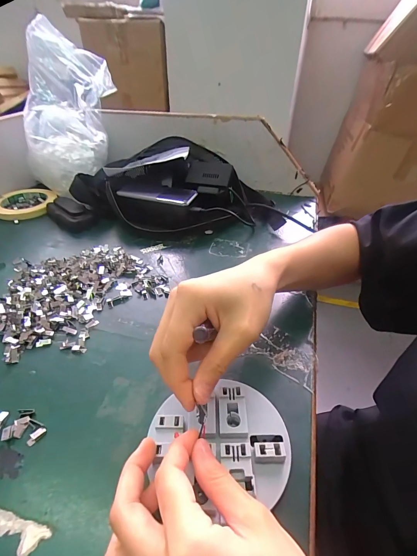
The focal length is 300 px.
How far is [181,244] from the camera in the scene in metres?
0.462

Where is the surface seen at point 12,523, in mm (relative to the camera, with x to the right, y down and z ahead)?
(-127, 159, 195)

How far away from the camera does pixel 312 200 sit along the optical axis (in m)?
0.583

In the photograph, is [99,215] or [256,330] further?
[99,215]

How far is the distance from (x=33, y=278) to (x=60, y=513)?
26.4 cm

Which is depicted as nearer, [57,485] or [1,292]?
[57,485]

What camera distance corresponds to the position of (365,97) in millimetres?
1339

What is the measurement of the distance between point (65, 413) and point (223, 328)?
0.156m

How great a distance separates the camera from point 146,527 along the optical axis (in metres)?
0.155

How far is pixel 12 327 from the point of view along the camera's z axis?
317 mm

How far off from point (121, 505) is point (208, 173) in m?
0.448

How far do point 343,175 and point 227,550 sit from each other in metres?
1.397

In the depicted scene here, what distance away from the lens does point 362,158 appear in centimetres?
121.5

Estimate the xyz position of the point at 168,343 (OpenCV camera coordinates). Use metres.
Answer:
(-0.026, 0.043, 0.199)

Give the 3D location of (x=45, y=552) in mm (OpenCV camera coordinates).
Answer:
(-100, 168, 185)

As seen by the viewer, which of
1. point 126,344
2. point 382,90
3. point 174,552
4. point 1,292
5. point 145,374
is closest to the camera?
point 174,552

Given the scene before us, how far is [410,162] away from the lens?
117.9cm

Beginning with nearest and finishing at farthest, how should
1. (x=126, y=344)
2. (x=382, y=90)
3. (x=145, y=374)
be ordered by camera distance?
(x=145, y=374), (x=126, y=344), (x=382, y=90)

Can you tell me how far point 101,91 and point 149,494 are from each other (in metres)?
0.568

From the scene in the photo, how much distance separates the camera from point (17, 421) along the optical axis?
244mm

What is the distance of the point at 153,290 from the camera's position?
37.1cm

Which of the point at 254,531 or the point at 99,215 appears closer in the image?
the point at 254,531

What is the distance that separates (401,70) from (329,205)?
1.698ft
